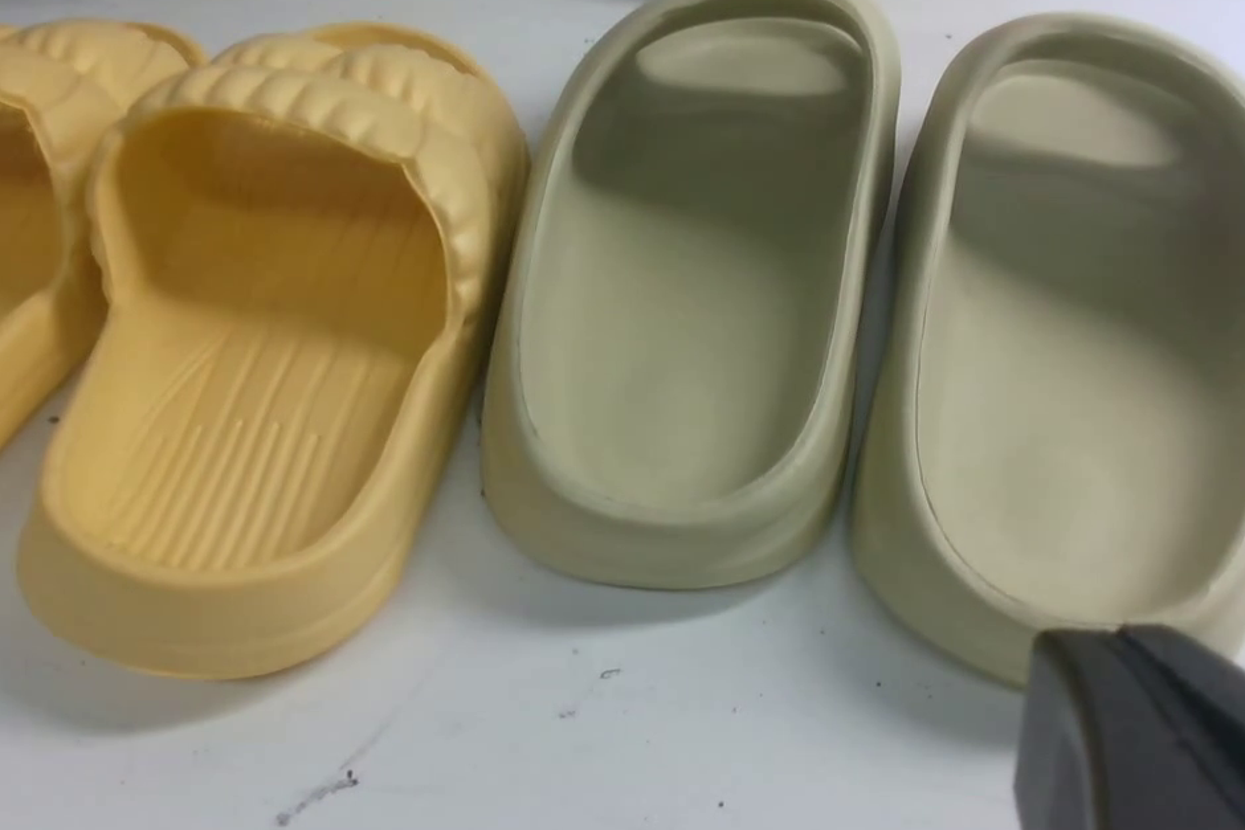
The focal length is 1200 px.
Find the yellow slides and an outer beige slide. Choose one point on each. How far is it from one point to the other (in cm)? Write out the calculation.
Yellow slides: at (272, 360), depth ≈ 30.7 cm
Outer beige slide: at (1093, 335), depth ≈ 30.4 cm
Offset in the image plane ≈ 20.8 cm
Depth offset = 30.7 − 30.4 = 0.3 cm
Distance = √(offset in the image plane² + depth offset²) = √(20.8² + 0.3²) = 20.8 cm
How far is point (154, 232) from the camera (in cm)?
32.5
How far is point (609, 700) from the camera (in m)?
0.257
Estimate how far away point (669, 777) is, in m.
0.244
